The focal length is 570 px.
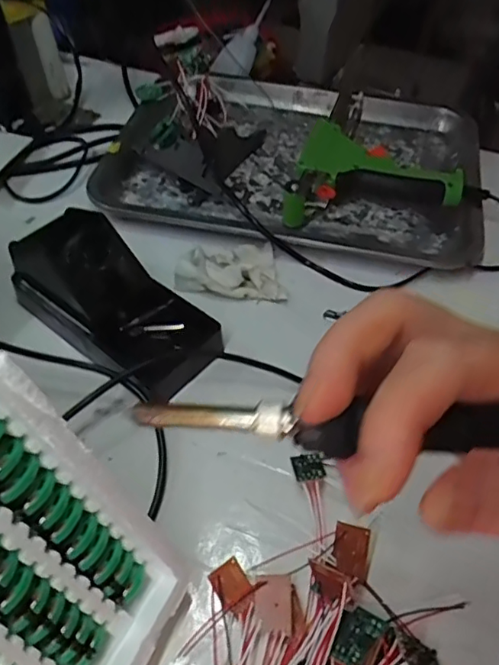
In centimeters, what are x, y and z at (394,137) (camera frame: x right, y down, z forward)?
(15.1, -20.4, 59.5)

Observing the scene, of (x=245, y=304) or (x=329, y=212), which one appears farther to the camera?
(x=329, y=212)

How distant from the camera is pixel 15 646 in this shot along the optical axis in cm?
22.8

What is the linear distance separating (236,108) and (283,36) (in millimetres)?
165

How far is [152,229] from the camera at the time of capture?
481 mm

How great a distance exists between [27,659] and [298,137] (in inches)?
20.21

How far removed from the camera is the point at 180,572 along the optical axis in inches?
11.07

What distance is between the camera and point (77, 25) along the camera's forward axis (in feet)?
2.39

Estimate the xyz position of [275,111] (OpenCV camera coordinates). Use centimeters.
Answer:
(2.7, -23.6, 61.2)

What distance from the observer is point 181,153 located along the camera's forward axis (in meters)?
0.52

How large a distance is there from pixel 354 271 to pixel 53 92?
39.5 cm

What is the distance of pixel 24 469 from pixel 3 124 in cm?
47.0

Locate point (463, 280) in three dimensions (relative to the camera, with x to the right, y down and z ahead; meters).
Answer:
(0.173, -0.042, 0.459)

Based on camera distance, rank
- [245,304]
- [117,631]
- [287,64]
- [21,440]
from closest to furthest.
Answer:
[21,440] < [117,631] < [245,304] < [287,64]

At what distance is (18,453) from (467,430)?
6.72 inches

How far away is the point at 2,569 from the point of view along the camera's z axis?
0.738 feet

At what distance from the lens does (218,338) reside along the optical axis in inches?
15.53

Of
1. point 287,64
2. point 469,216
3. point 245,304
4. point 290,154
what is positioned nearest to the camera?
point 245,304

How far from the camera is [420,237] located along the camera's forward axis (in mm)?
498

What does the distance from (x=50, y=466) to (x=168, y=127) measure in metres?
0.41

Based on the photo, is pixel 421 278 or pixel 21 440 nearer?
pixel 21 440

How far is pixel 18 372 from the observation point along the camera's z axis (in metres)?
0.21
